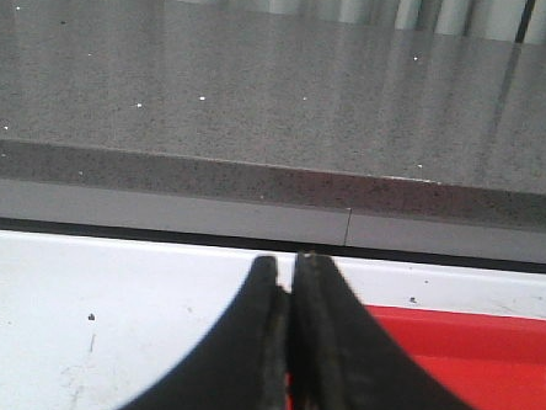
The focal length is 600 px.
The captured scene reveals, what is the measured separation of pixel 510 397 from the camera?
0.469 meters

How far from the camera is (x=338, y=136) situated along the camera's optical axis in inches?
25.17

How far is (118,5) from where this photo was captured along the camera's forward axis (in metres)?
1.045

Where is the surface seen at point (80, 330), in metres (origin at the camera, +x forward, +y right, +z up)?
(0.489, -0.150, -0.097)

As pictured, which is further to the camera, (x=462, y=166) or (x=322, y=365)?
(x=462, y=166)

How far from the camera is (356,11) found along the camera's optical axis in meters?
1.119

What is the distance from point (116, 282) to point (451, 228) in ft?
1.064

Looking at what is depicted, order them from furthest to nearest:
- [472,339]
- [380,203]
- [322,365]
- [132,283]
[380,203]
[132,283]
[472,339]
[322,365]

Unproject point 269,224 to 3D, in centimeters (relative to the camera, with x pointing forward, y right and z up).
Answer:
(60.0, -0.3, -1.9)

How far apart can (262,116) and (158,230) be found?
0.558ft

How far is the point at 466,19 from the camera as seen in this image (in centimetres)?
115.6

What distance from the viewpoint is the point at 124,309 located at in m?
0.515

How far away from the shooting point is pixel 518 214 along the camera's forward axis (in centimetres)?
58.5

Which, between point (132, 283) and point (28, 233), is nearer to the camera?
point (132, 283)

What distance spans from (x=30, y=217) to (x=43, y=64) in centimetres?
23.0

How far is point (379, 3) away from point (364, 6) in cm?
4.0

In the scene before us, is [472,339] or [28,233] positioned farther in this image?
[28,233]

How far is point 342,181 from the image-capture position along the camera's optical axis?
56.7cm

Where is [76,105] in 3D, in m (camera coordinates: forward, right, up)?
(0.634, -0.204, 0.104)

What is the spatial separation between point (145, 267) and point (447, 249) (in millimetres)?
299

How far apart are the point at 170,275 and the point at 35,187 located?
0.153m

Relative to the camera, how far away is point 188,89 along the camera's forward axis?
716 mm

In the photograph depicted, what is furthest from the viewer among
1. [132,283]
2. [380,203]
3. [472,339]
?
[380,203]
